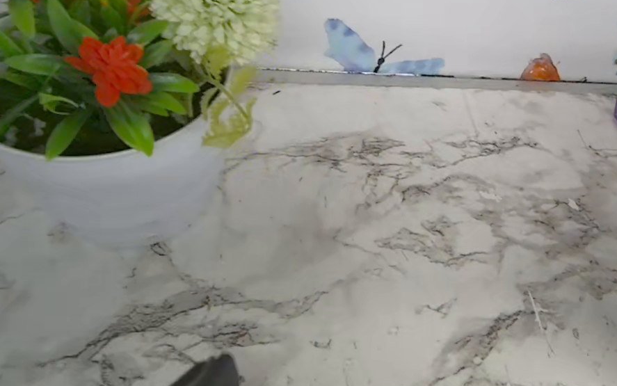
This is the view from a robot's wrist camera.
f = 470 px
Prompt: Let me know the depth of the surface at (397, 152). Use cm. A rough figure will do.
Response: I'd estimate 43 centimetres.

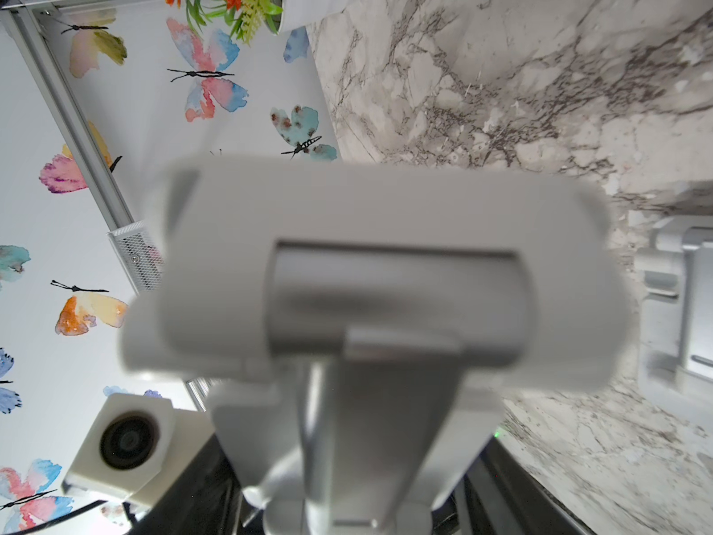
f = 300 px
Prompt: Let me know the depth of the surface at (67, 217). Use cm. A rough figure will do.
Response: I'd estimate 47 centimetres.

